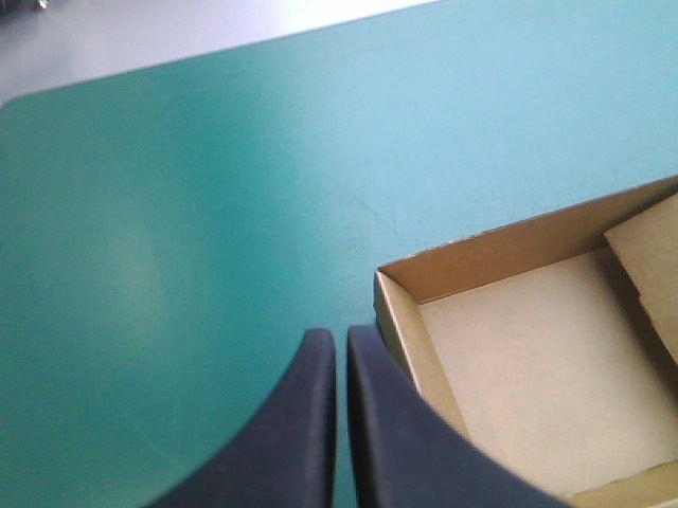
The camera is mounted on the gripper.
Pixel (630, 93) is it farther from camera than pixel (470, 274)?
Yep
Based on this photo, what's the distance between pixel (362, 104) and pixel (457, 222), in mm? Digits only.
172
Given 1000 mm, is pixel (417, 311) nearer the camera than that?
Yep
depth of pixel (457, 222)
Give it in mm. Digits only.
505
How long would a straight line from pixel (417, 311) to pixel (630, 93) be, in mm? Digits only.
327
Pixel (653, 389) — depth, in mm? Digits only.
429
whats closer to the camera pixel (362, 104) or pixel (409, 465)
pixel (409, 465)
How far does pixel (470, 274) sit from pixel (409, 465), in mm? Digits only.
389
